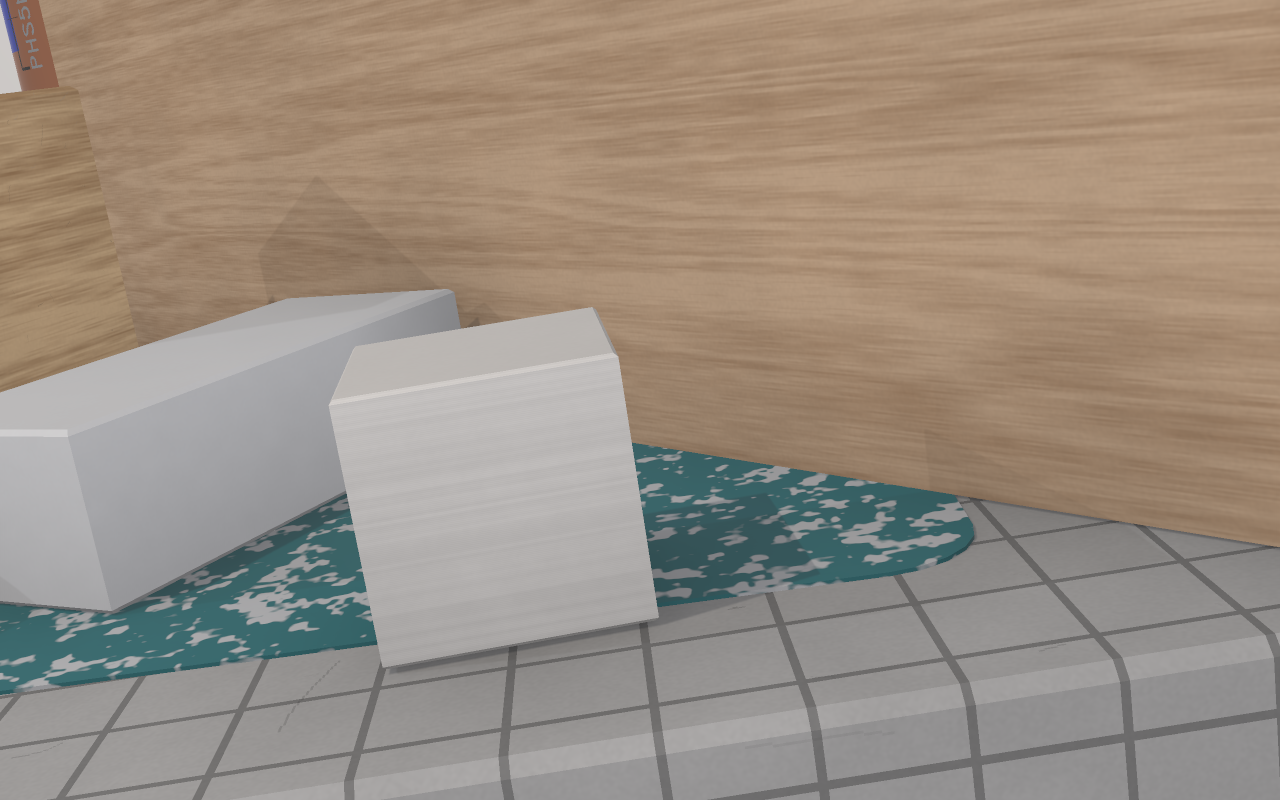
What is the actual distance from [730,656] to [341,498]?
120 mm

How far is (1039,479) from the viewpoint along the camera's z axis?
0.724 feet

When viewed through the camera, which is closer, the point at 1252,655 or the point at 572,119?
the point at 1252,655

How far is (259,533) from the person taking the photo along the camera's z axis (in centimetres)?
26.6

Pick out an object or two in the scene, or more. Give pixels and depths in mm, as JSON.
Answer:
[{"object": "block", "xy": [493, 487], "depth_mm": 195}]

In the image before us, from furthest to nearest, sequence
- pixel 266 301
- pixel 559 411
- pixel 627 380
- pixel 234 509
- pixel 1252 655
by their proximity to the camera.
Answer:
1. pixel 266 301
2. pixel 627 380
3. pixel 234 509
4. pixel 559 411
5. pixel 1252 655

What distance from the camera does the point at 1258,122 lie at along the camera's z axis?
18.1cm

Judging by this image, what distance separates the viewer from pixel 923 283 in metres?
0.23

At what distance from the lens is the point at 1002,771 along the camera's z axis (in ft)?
0.56

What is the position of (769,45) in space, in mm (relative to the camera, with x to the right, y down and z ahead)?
(21, -58, 237)

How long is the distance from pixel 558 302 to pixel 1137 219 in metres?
0.13

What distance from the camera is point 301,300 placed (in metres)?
0.33

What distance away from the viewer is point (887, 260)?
0.23 m

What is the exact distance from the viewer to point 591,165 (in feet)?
0.92

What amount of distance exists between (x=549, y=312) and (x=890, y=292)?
90 millimetres

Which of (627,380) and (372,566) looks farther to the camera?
(627,380)

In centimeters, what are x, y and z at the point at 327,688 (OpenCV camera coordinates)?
(-4.2, 3.9, 19.8)

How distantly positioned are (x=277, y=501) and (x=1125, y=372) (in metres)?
0.15
